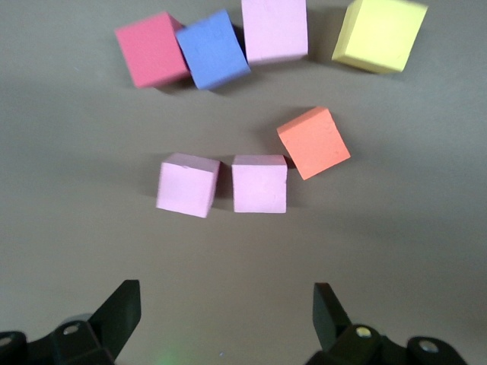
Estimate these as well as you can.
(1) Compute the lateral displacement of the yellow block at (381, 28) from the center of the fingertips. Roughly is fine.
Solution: Something like 15 centimeters right.
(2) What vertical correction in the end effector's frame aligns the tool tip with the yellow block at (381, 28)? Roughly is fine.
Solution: For the arm to point straight at the yellow block at (381, 28), its up/down shift in the gripper frame is 21 centimeters up.
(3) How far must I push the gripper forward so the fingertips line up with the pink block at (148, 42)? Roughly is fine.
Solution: Estimated 16 centimeters.
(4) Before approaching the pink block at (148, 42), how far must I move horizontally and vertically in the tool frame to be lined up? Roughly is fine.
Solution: In the end effector's frame, pointing the fingers straight at the pink block at (148, 42) calls for a shift of 9 centimeters left and 20 centimeters up.
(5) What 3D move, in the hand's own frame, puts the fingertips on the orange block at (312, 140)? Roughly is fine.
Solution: Go 8 centimeters right, 10 centimeters up and 18 centimeters forward.
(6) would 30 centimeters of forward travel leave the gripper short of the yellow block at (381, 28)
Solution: No.
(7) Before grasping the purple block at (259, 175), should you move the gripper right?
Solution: Yes.
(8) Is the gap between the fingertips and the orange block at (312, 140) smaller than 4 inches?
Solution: No.
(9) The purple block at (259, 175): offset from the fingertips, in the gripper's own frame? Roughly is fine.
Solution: In the gripper's frame, the offset from the fingertips to the purple block at (259, 175) is 3 centimeters right, 6 centimeters up and 19 centimeters forward.
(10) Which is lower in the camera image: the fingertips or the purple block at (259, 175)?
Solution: The fingertips are lower in the camera image.
